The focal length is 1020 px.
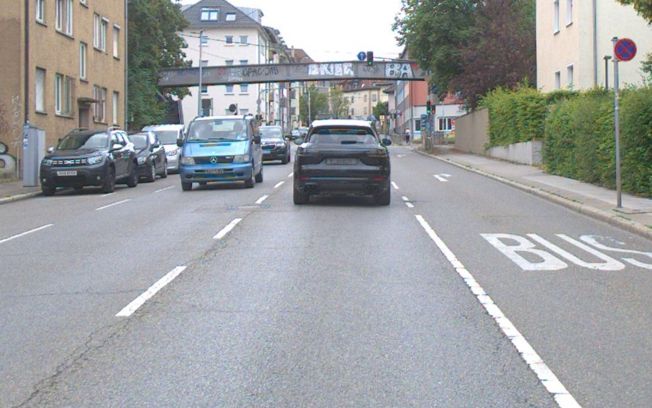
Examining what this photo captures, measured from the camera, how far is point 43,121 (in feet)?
115

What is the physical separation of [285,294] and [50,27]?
2834 cm

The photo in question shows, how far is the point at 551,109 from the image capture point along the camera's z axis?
30.1 m

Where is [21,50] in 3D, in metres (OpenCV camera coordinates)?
(-9.67, -4.67, 32.64)

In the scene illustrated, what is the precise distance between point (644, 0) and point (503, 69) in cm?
2828

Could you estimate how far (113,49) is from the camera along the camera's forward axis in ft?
147

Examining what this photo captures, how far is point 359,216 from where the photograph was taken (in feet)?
59.4

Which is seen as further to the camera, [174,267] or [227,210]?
[227,210]

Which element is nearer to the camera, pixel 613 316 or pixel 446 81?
pixel 613 316

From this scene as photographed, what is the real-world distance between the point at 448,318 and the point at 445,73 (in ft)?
165

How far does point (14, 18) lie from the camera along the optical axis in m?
32.6

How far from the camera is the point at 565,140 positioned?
93.4 ft

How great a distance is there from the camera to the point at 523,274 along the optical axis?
1090 centimetres

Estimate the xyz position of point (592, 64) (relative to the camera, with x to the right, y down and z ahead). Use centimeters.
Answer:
(1025, -510, 3859)

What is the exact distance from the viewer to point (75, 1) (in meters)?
38.8

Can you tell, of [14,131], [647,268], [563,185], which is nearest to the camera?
[647,268]

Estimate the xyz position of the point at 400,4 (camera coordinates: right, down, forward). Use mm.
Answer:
(4778, -12102, 64268)

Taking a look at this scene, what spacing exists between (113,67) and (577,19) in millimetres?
20036

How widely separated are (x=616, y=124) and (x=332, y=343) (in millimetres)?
16352

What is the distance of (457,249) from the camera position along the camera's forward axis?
13183 millimetres

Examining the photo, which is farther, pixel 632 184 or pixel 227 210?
pixel 632 184

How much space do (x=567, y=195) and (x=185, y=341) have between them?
15.6 meters

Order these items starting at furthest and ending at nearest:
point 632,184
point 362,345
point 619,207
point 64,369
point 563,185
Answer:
point 563,185 > point 632,184 > point 619,207 > point 362,345 > point 64,369
